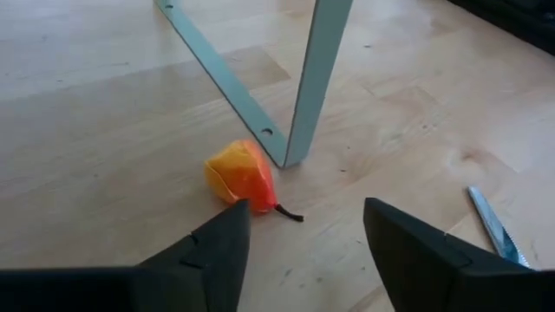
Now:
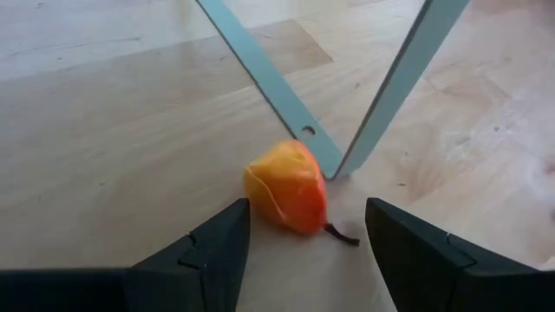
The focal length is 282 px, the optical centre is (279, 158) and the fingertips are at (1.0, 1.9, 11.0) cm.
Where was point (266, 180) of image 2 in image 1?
[218, 170]
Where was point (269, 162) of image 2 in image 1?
[221, 156]
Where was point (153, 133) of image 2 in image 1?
[137, 137]
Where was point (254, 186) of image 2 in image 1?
[210, 175]
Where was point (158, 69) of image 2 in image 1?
[143, 87]
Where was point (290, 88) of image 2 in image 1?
[254, 100]
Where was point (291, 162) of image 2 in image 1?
[237, 156]
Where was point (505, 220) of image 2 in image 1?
[426, 194]
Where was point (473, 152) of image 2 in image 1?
[404, 144]
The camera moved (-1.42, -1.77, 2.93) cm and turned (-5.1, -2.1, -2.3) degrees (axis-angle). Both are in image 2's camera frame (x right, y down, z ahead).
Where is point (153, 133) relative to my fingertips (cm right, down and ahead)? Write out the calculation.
In image 1: (137, 137)
Lens distortion: small
Without the rotation = (137, 137) rotated by (5.1, 2.1, 2.3) degrees = (150, 107)
Disparity in y = 107 - 133 = -26 px
Pixels from centre = 107 - 158 = -51 px
Depth = (focal length * move down - pixels from centre * move ahead) / disparity = (282 * (-1.77) - (-51) * 2.93) / (-26) = (-499.14 - (-149.43)) / (-26) = -349.71 / (-26) = 13.5 cm
Right of the camera = (x - centre x) * depth / focal length = (153 - 279) * 13.5 / 282 = -6.0 cm
Down from the camera = (y - centre y) * depth / focal length = (133 - 158) * 13.5 / 282 = -1.2 cm
From the fingertips = (right, down, depth) - fingertips = (-6.0, -1.2, 13.5) - (1.0, 1.9, 11.0) = (-7.0, -3.1, 2.5) cm
Is that point where the fingertips would close? no
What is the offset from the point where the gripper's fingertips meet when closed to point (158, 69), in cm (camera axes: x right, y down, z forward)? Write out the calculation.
In image 1: (143, 87)
Lens distortion: small
Without the rotation = (143, 87) rotated by (5.1, 2.1, 2.3) degrees = (155, 56)
Disparity in y = 56 - 69 = -13 px
Pixels from centre = 56 - 158 = -102 px
Depth = (focal length * move down - pixels from centre * move ahead) / disparity = (282 * (-1.77) - (-102) * 2.93) / (-13) = (-499.14 - (-298.86)) / (-13) = -200.28 / (-13) = 15.4 cm
Right of the camera = (x - centre x) * depth / focal length = (158 - 279) * 15.4 / 282 = -6.6 cm
Down from the camera = (y - centre y) * depth / focal length = (69 - 158) * 15.4 / 282 = -4.9 cm
From the fingertips = (right, down, depth) - fingertips = (-6.6, -4.9, 15.4) - (1.0, 1.9, 11.0) = (-7.6, -6.8, 4.4) cm
Is that point where the fingertips would close? no
